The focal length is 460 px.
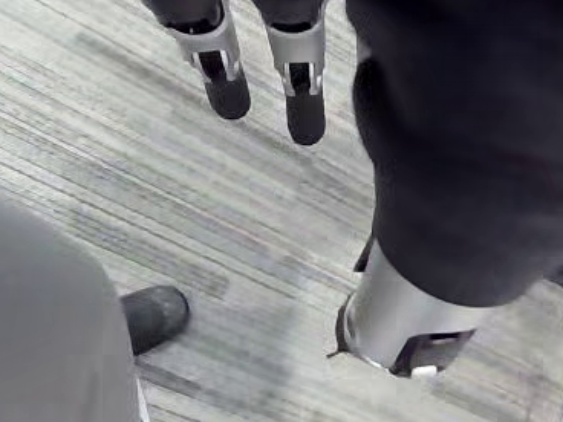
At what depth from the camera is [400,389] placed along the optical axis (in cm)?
66.0

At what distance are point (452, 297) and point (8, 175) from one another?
61.0 cm

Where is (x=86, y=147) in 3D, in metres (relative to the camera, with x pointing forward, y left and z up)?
(0.617, 0.234, 0.079)

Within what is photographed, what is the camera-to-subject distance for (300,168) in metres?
0.67

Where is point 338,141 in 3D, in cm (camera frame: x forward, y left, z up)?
(69.3, -8.7, 10.5)

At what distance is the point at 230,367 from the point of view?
0.61 meters

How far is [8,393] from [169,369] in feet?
1.59

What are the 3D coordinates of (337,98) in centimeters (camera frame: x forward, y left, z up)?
(70.3, -8.6, 17.3)

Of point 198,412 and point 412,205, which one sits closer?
point 412,205

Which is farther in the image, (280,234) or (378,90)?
(280,234)

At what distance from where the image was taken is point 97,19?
2.091 feet

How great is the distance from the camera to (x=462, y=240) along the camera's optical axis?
0.262 feet

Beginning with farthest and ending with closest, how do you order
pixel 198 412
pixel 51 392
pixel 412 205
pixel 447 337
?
pixel 198 412 → pixel 51 392 → pixel 447 337 → pixel 412 205

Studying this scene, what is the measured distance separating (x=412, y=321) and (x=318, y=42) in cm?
9.0

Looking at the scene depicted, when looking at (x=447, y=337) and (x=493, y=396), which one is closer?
(x=447, y=337)

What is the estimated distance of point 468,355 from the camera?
27.21 inches

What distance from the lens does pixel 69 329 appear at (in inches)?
6.47

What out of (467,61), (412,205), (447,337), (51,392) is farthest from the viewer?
(51,392)

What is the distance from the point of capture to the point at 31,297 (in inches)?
6.14

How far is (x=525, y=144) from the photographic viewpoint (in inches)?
2.40

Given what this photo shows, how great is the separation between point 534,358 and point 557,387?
67 millimetres

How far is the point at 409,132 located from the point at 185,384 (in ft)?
1.94

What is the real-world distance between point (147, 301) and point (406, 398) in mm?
381
